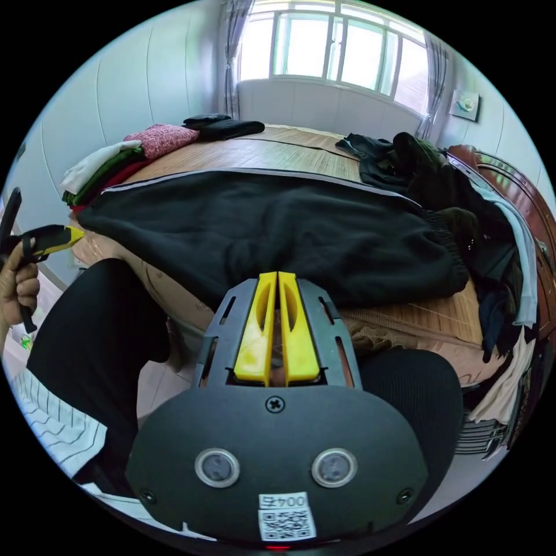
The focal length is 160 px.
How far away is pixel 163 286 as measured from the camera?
26.2 cm

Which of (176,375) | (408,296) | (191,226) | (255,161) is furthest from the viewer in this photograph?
(176,375)

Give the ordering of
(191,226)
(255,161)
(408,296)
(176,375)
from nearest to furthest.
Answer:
(408,296)
(191,226)
(255,161)
(176,375)

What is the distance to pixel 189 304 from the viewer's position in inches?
10.25

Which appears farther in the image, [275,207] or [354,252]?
[275,207]

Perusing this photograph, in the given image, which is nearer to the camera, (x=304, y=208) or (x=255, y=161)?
(x=304, y=208)

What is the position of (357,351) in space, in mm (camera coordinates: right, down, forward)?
(124, 107, 218)

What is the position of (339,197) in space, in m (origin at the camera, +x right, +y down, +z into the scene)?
(0.140, -0.187, 0.320)

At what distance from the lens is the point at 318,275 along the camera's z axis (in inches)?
8.03

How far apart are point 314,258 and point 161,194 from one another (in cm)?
40.5

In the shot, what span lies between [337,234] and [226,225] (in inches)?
7.51

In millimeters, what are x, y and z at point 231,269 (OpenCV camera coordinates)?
(-61, -17, 217)

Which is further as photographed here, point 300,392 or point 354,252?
point 354,252

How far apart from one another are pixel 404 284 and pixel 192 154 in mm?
978

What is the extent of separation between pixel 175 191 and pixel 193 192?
0.190ft

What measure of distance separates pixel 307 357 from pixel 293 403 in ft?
0.077

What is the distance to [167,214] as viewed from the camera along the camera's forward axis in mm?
281

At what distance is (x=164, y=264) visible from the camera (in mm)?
204

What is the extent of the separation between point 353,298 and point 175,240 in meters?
0.287

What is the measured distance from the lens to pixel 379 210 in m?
0.307

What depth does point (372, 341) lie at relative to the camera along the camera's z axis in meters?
0.209

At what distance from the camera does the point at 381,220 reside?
29.2 cm

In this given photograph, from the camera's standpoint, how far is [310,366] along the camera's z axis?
0.201 ft
